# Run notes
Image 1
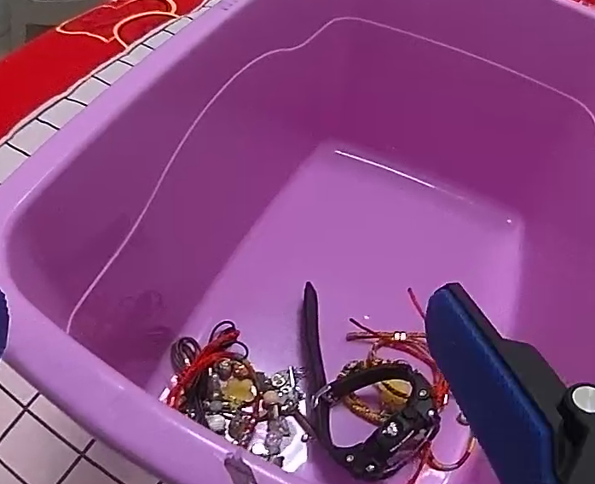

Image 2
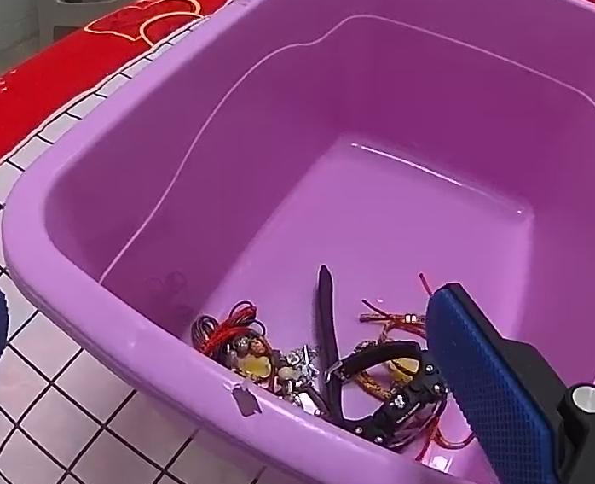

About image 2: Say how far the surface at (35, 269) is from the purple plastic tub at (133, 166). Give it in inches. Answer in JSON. {"result_in": 3.2}
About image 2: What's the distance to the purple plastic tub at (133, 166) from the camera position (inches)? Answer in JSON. {"result_in": 8.5}
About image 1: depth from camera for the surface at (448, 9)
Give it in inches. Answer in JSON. {"result_in": 13.7}
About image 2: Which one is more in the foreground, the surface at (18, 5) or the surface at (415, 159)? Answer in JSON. {"result": "surface at (415, 159)"}
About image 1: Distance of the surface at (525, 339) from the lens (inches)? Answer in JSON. {"result_in": 12.8}
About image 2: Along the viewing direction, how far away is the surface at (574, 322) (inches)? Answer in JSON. {"result_in": 10.4}
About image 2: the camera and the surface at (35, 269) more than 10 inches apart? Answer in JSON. {"result": false}
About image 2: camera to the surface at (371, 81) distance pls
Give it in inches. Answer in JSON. {"result_in": 16.9}
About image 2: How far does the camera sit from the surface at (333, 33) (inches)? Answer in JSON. {"result_in": 14.7}
